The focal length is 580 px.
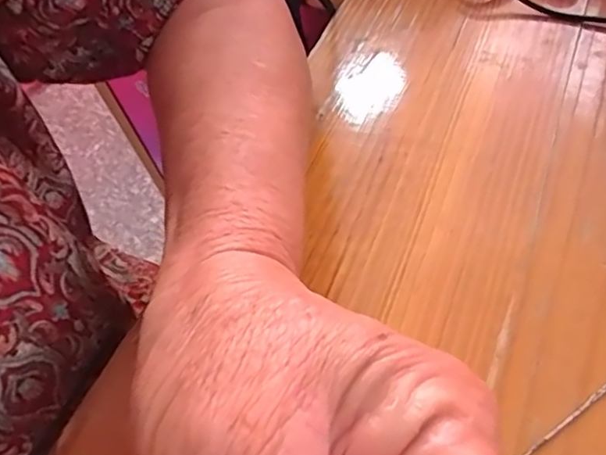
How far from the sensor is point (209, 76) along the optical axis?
226 mm

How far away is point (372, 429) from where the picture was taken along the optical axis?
0.112 m

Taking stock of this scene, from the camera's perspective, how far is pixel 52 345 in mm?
268

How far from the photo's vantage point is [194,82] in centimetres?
22.7

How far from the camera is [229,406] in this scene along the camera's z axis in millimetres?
112

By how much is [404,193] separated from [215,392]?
6.28 inches

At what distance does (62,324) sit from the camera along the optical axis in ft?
0.894

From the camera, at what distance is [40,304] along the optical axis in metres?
0.261

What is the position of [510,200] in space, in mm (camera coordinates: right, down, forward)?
(90, -12, 241)

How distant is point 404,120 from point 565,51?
9.6 centimetres

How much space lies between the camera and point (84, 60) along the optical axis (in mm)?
267

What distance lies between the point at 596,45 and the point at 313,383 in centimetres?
25.7

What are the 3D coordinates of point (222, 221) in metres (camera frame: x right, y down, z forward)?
(-0.021, -0.002, 0.170)

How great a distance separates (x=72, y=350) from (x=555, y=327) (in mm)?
204

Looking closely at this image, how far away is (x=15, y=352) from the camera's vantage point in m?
0.250

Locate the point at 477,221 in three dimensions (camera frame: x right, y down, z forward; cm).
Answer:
(7.3, -0.3, 23.5)
